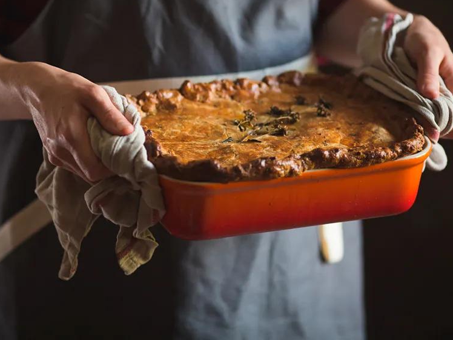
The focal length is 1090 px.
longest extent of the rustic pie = 11.7 inches
